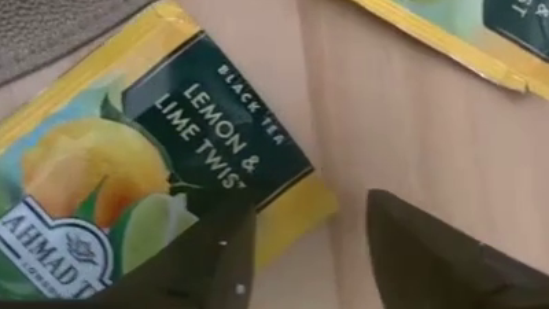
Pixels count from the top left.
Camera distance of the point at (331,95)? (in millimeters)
I'd say 111 mm.
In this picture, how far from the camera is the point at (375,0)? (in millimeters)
Estimated at 107 mm.
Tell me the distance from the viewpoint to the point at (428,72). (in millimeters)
Estimated at 114 mm.
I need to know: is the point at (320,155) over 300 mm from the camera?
no
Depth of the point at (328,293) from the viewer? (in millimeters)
It's 114 mm away.
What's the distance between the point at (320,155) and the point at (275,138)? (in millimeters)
Somewhere around 13 mm.
